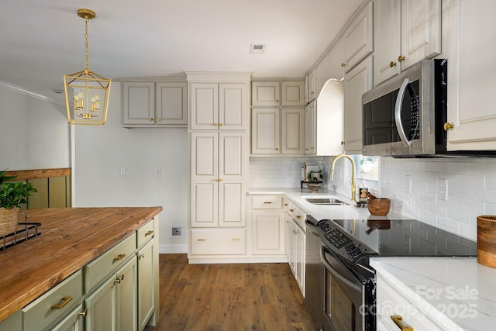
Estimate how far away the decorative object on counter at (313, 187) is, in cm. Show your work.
Edges: (307, 185), (322, 185)
True size ≈ 18.5 cm
Size in pixels = 322 − 307 = 15 px
Focal length ≈ 310 px
Depth = focal length × true size / size in pixels = 310 × 18.5 / 15 = 382.3 cm
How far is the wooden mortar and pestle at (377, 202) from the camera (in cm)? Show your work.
Edges: (367, 204), (390, 204)
True size ≈ 16.5 cm
Size in pixels = 390 − 367 = 23 px
Depth = focal length × true size / size in pixels = 310 × 16.5 / 23 = 222.4 cm
